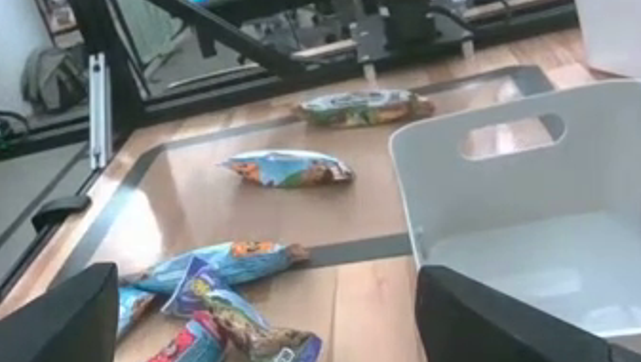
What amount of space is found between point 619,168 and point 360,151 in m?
0.22

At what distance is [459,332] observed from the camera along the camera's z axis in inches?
3.80

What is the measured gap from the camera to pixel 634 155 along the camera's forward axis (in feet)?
1.24

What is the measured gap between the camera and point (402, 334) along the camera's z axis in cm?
34.4

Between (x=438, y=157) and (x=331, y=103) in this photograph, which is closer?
(x=438, y=157)

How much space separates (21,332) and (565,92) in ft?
1.16

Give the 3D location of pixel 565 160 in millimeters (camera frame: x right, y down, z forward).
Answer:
(140, -12, 391)

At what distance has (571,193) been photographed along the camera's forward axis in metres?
0.40

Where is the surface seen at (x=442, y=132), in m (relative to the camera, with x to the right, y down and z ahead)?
(0.069, -0.028, 0.379)

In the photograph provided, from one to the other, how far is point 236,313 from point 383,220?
14.8 centimetres

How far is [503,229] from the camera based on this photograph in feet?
1.33

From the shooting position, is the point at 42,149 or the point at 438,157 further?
the point at 42,149

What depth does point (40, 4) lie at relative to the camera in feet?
11.24

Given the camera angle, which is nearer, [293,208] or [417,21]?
[293,208]

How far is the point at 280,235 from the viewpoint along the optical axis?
1.522ft

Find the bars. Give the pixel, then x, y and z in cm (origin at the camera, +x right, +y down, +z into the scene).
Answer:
[210,334], at (-6.1, 8.4, 33.3)

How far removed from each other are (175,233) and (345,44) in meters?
0.38

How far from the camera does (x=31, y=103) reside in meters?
3.44
